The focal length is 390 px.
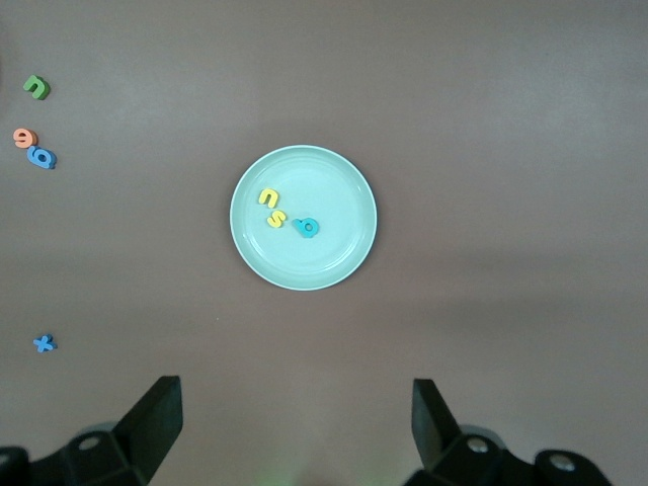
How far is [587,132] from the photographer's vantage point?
526mm

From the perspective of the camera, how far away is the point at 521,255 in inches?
22.13

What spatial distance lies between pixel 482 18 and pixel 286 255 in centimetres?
40.5

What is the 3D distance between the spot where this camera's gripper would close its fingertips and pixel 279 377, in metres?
0.47

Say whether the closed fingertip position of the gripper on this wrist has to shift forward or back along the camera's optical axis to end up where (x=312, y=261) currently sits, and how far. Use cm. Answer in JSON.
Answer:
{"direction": "forward", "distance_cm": 39.7}

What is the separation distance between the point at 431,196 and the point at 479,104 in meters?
0.14

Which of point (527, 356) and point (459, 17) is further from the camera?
point (527, 356)

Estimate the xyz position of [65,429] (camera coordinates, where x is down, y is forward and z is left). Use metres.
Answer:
(0.302, 0.632, 0.425)

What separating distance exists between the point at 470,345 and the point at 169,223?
480 mm

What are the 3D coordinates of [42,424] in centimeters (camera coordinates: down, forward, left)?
(29.2, 63.0, 46.2)

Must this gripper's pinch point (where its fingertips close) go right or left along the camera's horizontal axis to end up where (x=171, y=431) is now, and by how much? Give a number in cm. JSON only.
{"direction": "left", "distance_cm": 4.6}

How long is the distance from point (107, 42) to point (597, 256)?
0.74 metres

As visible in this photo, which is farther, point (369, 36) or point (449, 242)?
point (449, 242)

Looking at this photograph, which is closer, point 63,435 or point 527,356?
point 527,356

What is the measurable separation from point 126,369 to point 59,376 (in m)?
0.11

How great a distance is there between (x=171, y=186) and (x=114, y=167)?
83mm

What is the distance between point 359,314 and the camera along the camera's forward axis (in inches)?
22.97

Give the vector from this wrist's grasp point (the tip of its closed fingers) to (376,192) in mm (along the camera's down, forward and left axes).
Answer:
(-132, 383, -80)

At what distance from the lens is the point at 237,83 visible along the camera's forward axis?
519 millimetres

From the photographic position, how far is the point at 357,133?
0.53m

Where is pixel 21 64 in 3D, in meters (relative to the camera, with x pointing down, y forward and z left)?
(-0.240, 0.517, 0.405)

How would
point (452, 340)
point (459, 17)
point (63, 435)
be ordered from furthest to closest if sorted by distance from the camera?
point (63, 435) > point (452, 340) > point (459, 17)

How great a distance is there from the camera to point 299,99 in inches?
20.56

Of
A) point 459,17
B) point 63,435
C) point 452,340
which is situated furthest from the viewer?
point 63,435

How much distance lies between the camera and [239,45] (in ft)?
1.67

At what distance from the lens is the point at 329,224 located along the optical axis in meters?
0.55

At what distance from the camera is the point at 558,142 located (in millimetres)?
529
